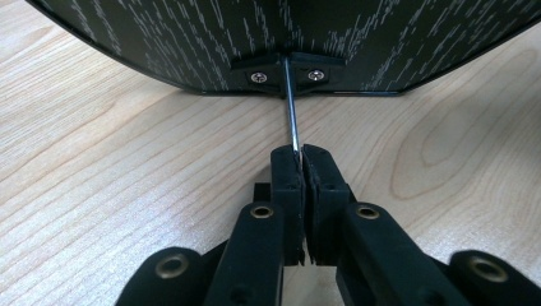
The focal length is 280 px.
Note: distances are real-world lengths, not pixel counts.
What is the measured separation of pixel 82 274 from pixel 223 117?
8.3 cm

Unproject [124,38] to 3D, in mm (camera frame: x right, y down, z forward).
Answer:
(-45, -36, 85)

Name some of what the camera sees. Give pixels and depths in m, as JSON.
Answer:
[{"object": "panel", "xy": [192, 38], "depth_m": 0.085}]

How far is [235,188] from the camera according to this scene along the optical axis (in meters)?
0.11

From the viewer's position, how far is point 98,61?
0.523ft

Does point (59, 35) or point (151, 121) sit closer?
point (151, 121)

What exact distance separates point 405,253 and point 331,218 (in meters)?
0.02

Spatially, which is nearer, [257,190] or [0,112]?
[257,190]

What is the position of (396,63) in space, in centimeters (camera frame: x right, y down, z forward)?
(4.9, -3.6, 10.9)

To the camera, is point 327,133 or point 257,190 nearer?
point 257,190

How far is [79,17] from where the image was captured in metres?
0.08

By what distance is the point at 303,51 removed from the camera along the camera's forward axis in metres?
0.09

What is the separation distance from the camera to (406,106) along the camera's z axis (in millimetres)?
131

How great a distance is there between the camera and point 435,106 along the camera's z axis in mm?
130

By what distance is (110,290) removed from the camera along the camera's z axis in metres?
0.10

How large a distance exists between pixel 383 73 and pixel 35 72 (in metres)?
0.19

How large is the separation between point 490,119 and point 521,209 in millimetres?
43

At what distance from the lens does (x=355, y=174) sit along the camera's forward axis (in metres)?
0.11
